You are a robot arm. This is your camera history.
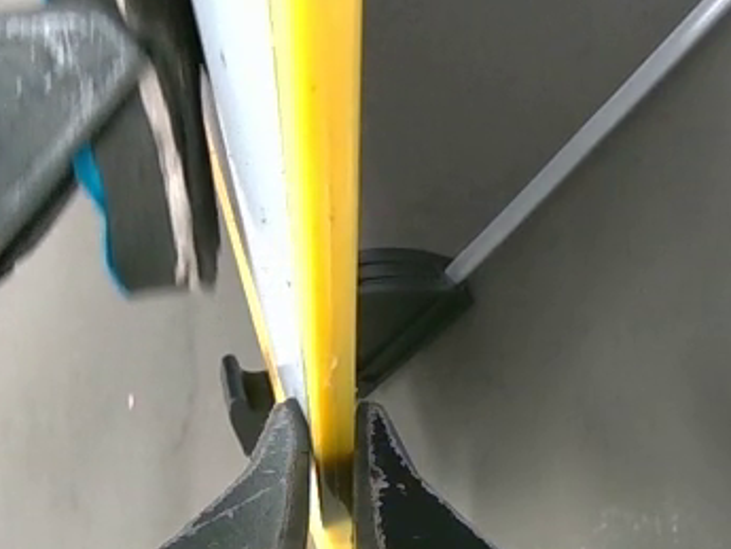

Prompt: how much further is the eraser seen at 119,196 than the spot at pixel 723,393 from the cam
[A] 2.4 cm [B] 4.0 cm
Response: A

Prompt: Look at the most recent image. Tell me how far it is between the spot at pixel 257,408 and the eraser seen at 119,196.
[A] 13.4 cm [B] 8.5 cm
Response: B

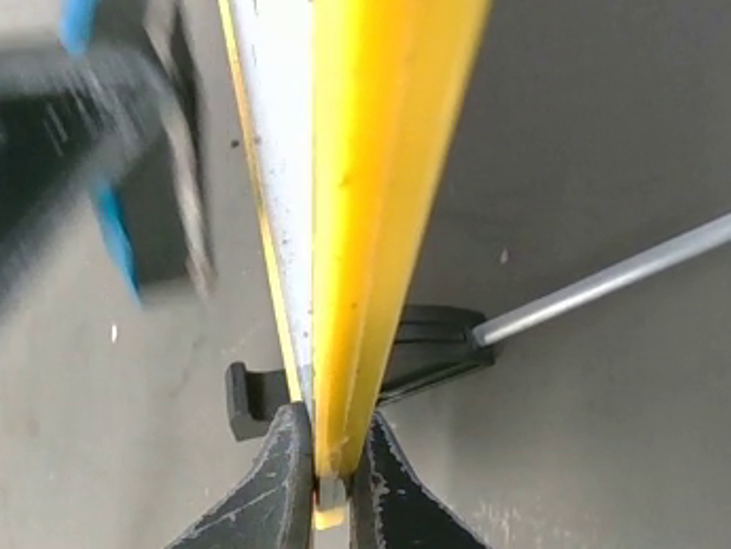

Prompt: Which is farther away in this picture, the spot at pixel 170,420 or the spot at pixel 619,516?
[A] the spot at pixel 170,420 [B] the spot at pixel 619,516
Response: A

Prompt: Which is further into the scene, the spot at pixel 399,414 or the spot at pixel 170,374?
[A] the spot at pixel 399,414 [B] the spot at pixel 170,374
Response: B

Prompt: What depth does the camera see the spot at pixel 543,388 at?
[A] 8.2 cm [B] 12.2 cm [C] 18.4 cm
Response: C

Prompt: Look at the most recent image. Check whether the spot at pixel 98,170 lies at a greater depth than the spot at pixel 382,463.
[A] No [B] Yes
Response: B

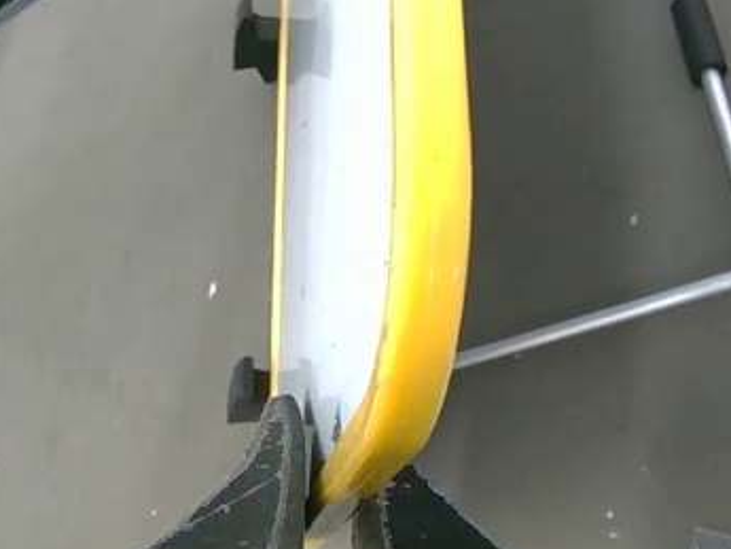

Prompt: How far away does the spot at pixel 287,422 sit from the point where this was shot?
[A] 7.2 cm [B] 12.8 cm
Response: B

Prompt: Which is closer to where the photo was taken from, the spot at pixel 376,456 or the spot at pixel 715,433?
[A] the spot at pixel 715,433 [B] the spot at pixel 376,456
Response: B

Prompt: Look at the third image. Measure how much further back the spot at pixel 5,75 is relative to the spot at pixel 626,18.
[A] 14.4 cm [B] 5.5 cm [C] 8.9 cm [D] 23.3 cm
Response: D

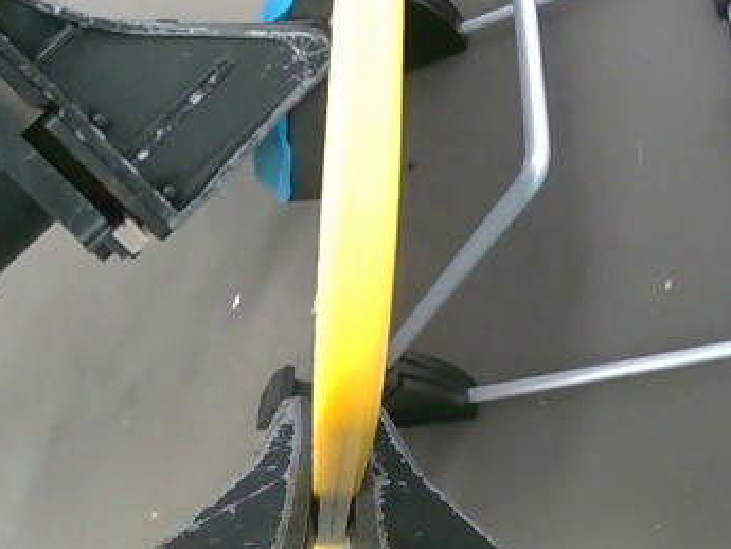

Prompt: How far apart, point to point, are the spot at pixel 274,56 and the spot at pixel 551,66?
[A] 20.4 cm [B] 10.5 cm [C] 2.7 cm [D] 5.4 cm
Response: B

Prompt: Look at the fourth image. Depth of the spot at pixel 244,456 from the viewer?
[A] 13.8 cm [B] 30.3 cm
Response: B

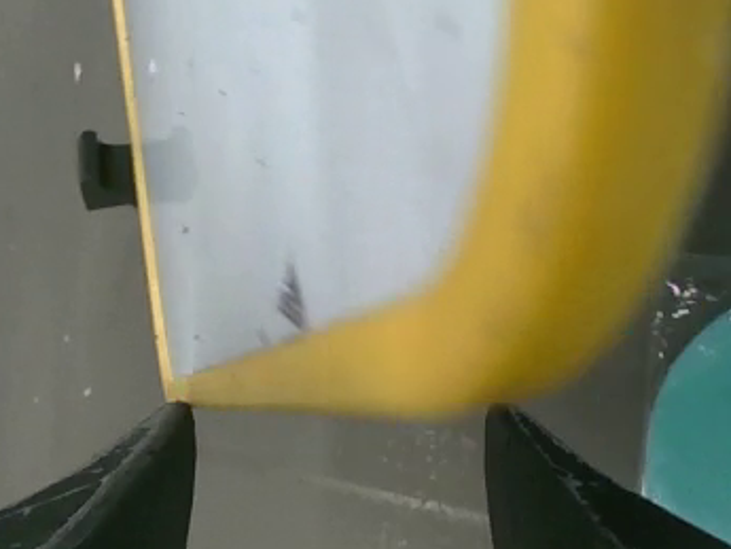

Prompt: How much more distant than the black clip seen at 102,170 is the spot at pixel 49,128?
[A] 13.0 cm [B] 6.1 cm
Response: B

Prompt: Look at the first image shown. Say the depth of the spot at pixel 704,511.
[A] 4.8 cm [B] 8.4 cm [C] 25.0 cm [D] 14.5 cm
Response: D

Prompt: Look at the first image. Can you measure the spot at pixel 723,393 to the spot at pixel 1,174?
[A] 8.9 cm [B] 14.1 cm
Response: B

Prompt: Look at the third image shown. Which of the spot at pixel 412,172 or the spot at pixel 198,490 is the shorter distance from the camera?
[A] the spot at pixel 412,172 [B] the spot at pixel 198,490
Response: A

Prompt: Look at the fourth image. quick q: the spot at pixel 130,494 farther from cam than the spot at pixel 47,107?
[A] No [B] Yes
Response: B

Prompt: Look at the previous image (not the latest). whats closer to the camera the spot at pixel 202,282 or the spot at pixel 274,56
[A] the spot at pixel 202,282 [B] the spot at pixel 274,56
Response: B

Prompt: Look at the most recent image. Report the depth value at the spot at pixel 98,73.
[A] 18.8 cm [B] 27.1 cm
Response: B

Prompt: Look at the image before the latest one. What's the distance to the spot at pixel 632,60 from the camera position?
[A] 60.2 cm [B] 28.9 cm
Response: B

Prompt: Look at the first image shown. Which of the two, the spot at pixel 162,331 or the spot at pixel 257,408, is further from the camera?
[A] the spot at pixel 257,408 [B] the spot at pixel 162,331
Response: B

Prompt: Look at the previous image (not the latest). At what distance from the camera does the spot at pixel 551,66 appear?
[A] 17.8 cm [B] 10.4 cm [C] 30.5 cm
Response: C

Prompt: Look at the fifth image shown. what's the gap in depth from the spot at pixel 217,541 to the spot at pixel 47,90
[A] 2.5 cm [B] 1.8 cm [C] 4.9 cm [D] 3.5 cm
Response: C

